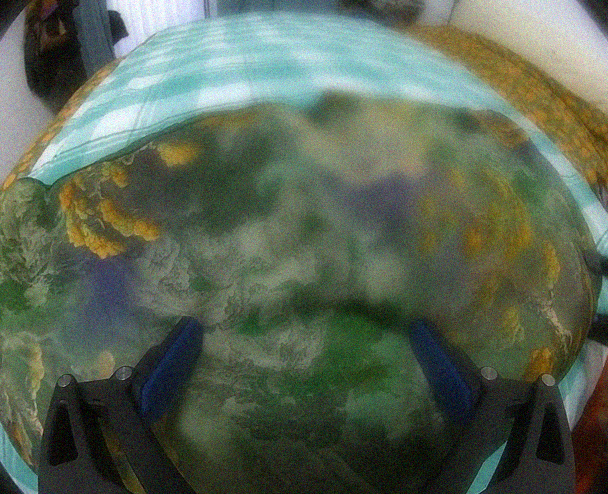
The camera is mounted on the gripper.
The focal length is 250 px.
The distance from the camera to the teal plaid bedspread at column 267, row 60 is 38.7 centimeters.
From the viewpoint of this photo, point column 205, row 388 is 9.2 centimeters away.
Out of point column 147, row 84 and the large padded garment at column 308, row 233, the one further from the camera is point column 147, row 84.
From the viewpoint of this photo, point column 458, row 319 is 11.5 centimeters away.
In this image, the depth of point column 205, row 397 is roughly 8.9 centimeters.
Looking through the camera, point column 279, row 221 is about 13.1 centimeters away.
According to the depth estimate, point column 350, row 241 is 12.8 centimeters from the camera.
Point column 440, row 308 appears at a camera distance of 11.7 centimeters.
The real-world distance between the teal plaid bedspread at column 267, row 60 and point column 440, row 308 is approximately 50.5 centimeters.
